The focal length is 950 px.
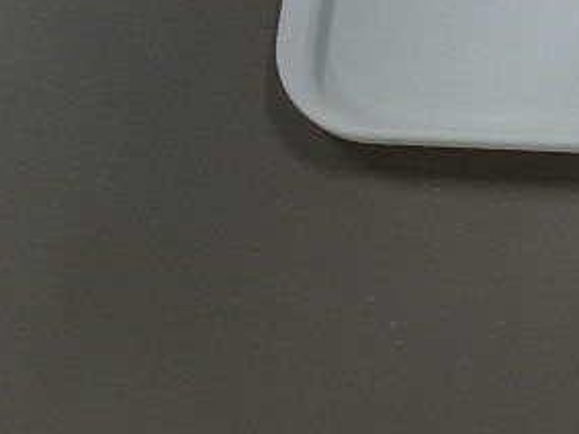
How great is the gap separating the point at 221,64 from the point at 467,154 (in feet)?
0.306

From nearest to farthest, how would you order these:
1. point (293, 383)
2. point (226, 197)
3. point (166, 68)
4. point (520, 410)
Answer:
point (520, 410), point (293, 383), point (226, 197), point (166, 68)

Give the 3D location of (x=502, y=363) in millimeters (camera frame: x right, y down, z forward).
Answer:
(66, 45, 287)

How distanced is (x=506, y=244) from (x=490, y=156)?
31mm

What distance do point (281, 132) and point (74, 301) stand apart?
9.0cm

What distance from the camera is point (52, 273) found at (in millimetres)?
334

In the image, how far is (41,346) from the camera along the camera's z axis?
326 millimetres

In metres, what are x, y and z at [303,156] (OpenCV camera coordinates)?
(0.005, -0.020, 0.326)

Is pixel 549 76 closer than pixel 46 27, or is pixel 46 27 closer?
pixel 549 76

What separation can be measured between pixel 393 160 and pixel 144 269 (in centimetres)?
9.1

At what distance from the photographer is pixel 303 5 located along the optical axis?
339 mm

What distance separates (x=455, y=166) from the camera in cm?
31.2

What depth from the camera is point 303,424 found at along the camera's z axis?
0.973 ft

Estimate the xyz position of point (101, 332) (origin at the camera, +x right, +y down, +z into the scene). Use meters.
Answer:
(-0.062, 0.039, 0.323)

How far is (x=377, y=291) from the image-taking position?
0.305 metres

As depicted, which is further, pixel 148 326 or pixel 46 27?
pixel 46 27

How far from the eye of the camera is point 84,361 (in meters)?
0.321

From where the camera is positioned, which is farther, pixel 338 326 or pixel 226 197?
pixel 226 197

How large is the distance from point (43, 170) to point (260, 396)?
0.114 m

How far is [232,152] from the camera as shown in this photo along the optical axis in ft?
1.091

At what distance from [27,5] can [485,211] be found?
0.613 feet

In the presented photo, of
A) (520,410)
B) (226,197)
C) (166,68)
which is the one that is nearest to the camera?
(520,410)

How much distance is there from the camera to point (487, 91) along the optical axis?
31.6cm
